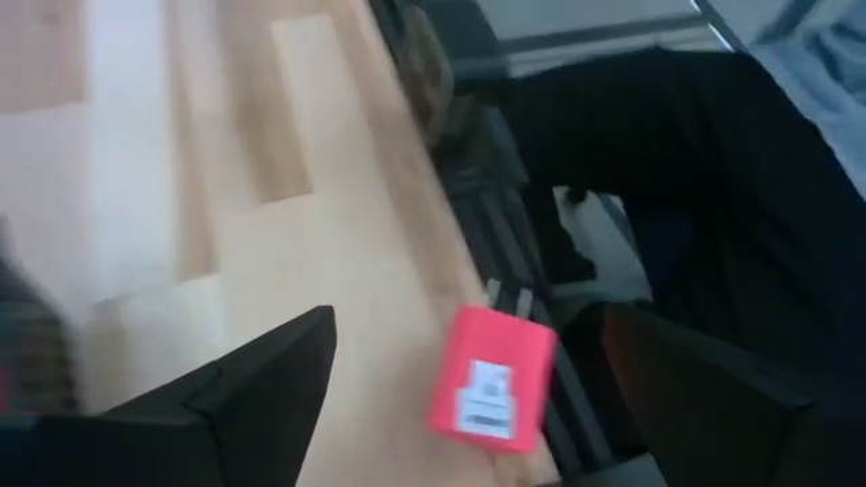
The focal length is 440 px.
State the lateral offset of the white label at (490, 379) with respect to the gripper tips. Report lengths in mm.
8 millimetres to the right.
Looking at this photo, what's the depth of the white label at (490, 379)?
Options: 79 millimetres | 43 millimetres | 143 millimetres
143 millimetres
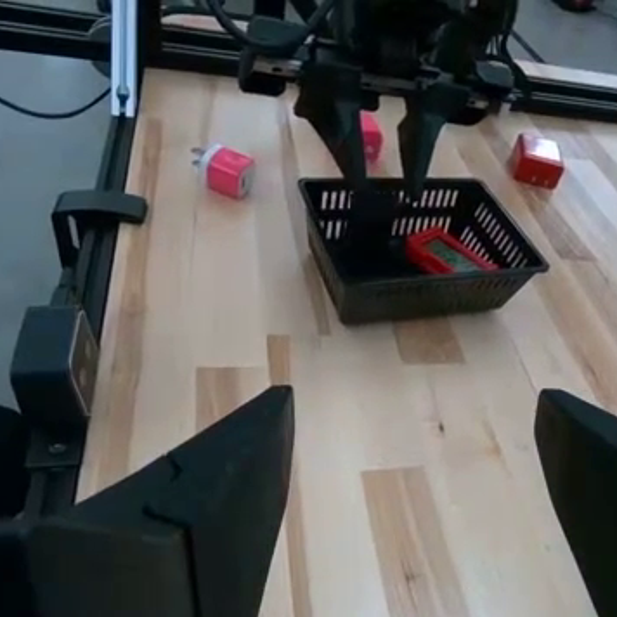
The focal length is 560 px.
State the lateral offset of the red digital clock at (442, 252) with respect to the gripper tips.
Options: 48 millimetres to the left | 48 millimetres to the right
48 millimetres to the right
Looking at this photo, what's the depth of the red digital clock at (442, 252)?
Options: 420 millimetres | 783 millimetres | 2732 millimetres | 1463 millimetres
420 millimetres
